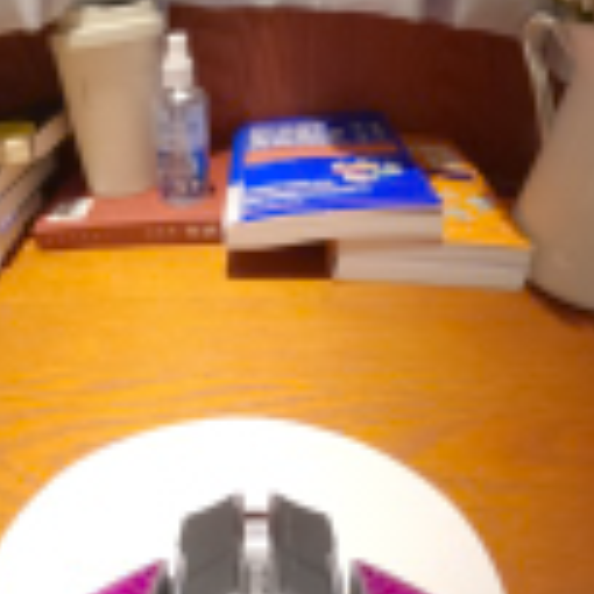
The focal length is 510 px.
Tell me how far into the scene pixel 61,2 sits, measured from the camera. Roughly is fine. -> Roughly 29 cm from the viewpoint.
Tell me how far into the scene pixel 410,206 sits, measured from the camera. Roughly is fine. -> Roughly 33 cm from the viewpoint.
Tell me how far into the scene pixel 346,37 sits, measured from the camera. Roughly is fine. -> Roughly 46 cm from the viewpoint.
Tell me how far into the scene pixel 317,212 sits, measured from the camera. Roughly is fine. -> Roughly 33 cm from the viewpoint.
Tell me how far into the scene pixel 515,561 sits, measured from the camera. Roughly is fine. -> Roughly 20 cm from the viewpoint.
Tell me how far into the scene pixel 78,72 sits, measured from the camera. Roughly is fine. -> Roughly 34 cm from the viewpoint.
